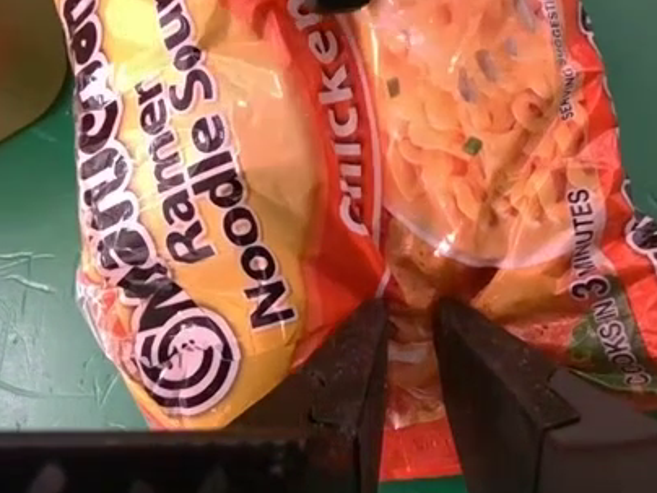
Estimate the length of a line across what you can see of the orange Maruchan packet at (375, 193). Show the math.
Real size ~ 10.3 cm
Opposite edges: (80, 217), (623, 173)
Size in pixels = sqrt((623 - 80)**2 + (217 - 173)**2) = 545 px
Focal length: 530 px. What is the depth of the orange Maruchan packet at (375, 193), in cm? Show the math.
Depth = focal length * real size / size in pixels = 530 * 10.3 / 545 = 10.0 cm
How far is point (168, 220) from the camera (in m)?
0.10
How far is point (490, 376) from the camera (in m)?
0.07
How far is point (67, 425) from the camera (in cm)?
14.0
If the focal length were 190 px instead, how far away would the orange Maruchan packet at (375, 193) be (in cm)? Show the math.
Depth = focal length * real size / size in pixels = 190 * 10.3 / 545 = 3.6 cm
